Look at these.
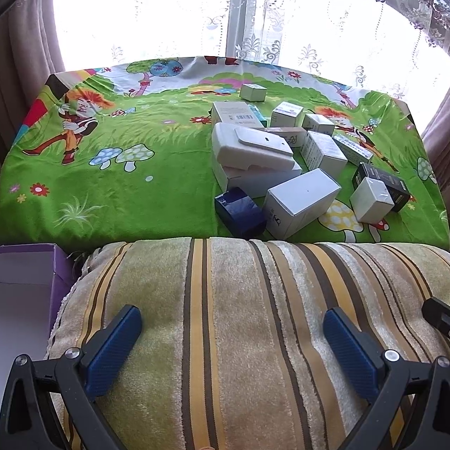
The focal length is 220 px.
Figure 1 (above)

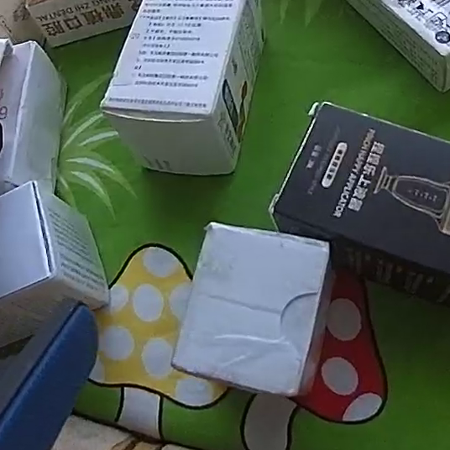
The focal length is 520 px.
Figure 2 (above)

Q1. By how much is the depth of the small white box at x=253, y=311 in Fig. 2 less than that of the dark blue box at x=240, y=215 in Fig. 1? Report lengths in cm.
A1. 7.1

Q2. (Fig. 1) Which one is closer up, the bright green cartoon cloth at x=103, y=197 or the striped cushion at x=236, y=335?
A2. striped cushion

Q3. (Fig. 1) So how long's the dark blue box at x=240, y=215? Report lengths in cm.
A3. 5.2

